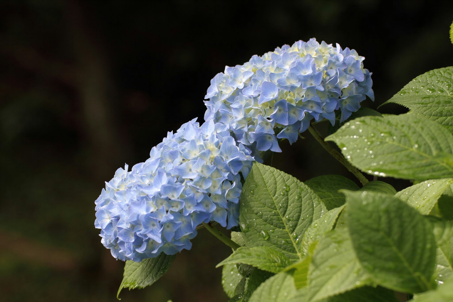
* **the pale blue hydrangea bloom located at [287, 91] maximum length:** 14.7 cm
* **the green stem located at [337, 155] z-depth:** 50.5 cm
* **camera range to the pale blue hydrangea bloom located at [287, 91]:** 45.0 cm
